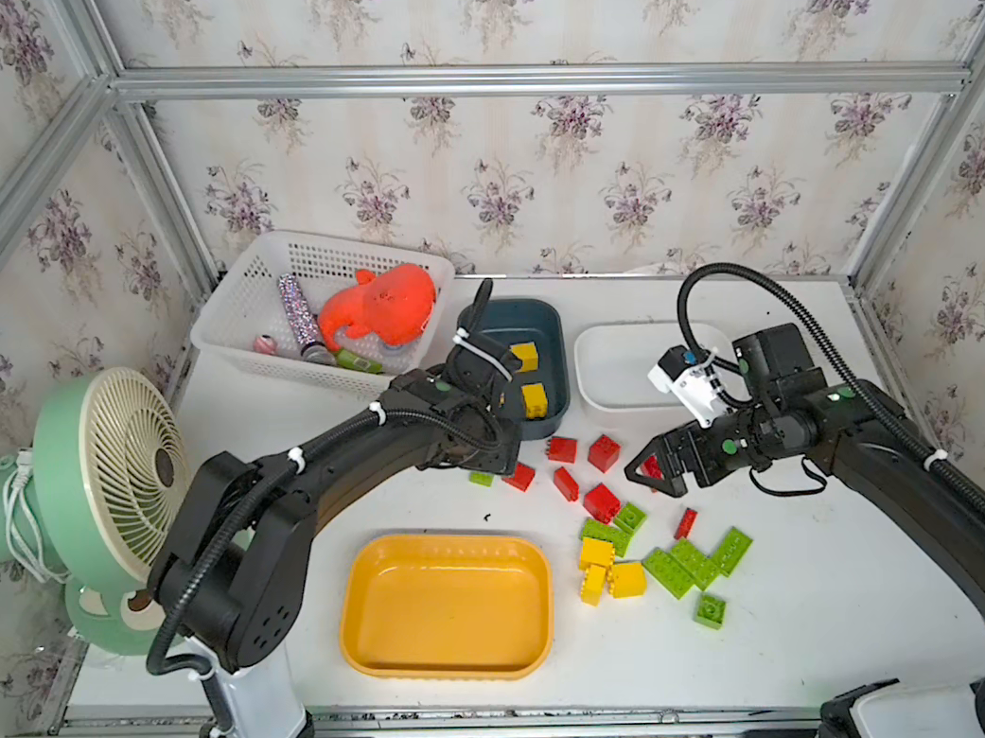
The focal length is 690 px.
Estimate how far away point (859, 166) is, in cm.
112.6
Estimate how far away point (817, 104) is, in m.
1.05
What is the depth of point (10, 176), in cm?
78.8
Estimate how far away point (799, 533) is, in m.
0.93
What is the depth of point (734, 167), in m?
1.15
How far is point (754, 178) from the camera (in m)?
1.17
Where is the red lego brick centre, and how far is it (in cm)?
(601, 502), 93.7 cm
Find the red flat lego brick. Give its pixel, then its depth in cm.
(562, 480), 95.8 cm
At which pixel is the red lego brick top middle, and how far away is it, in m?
(604, 451), 0.976 m
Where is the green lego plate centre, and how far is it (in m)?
(590, 527), 0.927 m
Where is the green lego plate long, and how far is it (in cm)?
(661, 564), 89.6 cm
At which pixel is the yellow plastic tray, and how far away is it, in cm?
(464, 604), 87.3 cm
